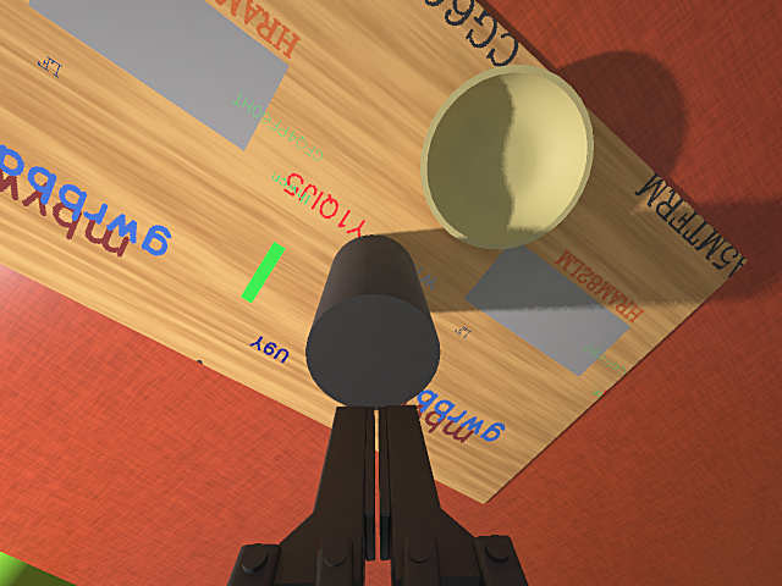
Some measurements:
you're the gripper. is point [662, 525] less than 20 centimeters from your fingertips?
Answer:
No
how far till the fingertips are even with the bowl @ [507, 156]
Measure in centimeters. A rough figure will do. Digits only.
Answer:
11
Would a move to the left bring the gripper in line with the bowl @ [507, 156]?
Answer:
No
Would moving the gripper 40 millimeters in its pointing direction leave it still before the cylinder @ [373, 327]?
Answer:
No
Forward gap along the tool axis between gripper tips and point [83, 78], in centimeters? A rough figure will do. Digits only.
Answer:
11
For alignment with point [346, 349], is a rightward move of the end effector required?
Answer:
No
